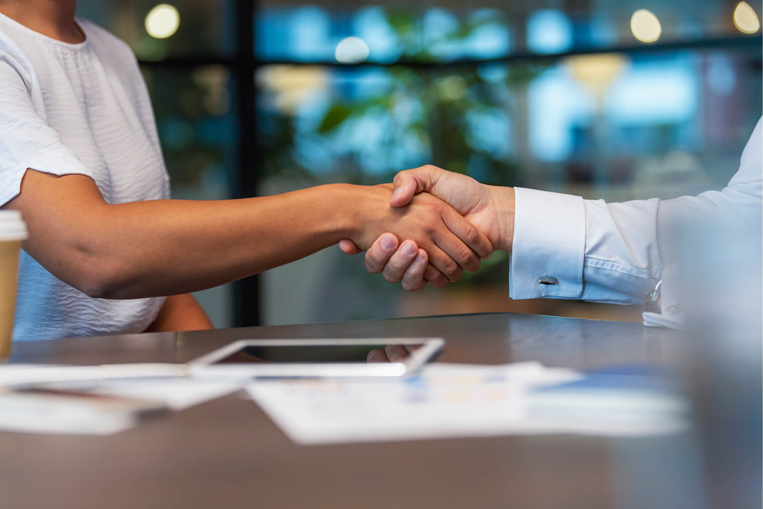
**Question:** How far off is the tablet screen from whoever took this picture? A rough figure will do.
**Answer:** 855 millimeters.

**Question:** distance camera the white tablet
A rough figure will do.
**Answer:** 828 millimeters.

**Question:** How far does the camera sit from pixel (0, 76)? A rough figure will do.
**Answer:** 1051 millimeters.

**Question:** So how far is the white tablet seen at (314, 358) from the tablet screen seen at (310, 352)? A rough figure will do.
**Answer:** 27 millimeters.

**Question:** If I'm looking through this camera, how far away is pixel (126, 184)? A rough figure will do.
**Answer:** 1243 millimeters.

